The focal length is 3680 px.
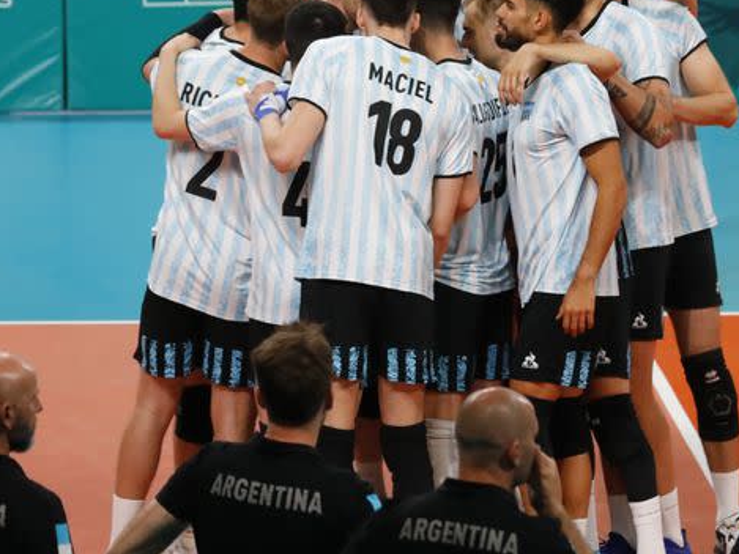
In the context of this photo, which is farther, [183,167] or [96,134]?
[96,134]

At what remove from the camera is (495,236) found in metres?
12.0

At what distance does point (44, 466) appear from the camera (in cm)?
1460

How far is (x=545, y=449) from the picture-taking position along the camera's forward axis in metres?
11.4

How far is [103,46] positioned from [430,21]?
24582 mm

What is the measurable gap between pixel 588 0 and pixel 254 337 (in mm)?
1681

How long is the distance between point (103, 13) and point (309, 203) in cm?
2467

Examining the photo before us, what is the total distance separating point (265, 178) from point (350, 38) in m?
0.65

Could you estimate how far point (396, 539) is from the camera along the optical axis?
24.4 feet

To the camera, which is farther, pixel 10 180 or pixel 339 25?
pixel 10 180

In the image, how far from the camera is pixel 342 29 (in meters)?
11.5

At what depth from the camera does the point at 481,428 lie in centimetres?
748

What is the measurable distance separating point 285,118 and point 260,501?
10.8 feet

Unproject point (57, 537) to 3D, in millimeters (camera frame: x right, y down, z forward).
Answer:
(-677, 566, 8005)

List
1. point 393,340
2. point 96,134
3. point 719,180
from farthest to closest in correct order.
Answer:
1. point 96,134
2. point 719,180
3. point 393,340

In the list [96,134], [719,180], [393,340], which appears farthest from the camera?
[96,134]

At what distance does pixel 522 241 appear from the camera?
11.5m

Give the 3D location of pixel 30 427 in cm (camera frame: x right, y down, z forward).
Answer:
(-76, 34, 823)

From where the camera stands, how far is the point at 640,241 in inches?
484

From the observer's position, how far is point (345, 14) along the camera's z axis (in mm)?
12912

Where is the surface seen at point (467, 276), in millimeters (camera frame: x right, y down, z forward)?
(314, -3, 11808)

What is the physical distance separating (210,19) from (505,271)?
5.05ft

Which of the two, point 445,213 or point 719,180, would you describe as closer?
point 445,213
